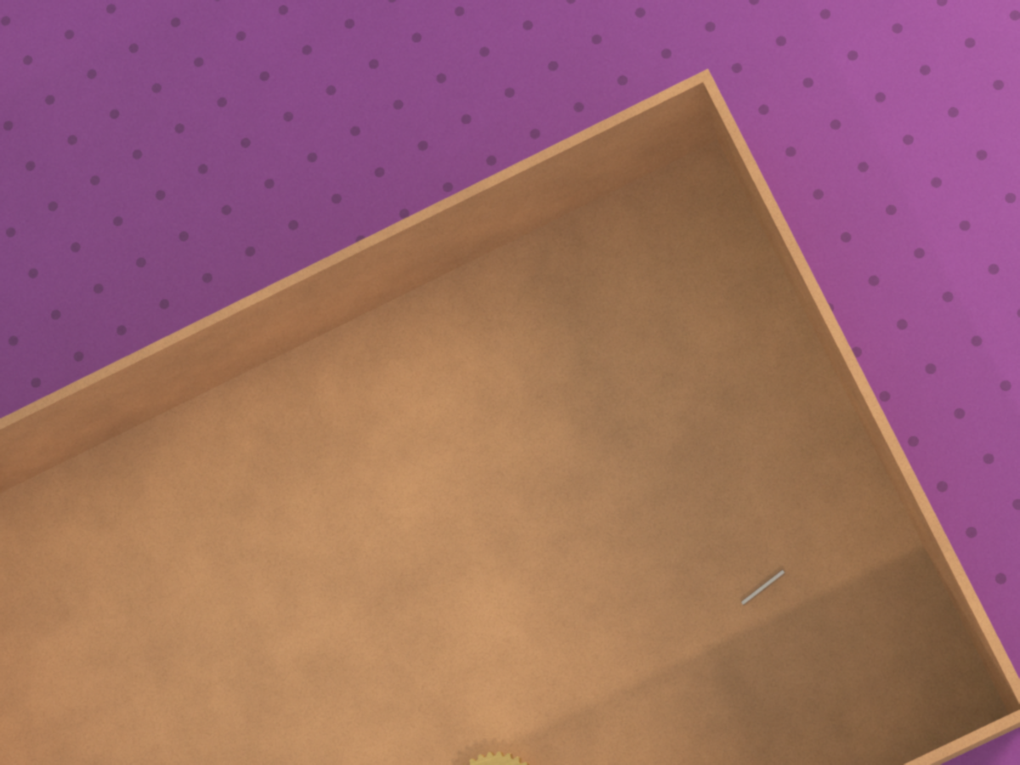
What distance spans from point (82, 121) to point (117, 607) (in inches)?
12.33

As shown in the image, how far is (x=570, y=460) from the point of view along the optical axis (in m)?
1.466

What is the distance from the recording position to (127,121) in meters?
1.553

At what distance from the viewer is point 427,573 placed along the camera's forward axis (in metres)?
1.467

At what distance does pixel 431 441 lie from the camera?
1.481 meters

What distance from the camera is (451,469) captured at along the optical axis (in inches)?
58.12

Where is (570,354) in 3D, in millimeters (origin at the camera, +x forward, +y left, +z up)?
(1478, -37, 17)

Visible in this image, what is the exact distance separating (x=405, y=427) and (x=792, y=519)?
24.1 cm

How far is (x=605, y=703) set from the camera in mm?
1436

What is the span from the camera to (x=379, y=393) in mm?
1492

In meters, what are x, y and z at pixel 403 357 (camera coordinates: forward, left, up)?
(1.494, 0.065, 0.015)

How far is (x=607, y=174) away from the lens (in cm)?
145.7

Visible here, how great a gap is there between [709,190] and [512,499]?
0.732ft

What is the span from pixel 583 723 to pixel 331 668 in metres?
0.157

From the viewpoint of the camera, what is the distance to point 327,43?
1.542 metres

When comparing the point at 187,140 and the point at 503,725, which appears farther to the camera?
the point at 187,140

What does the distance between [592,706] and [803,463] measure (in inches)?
7.51

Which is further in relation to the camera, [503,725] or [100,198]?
[100,198]

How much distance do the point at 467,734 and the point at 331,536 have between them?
0.146m

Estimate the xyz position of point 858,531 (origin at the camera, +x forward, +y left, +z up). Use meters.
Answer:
(1.432, -0.205, -0.088)
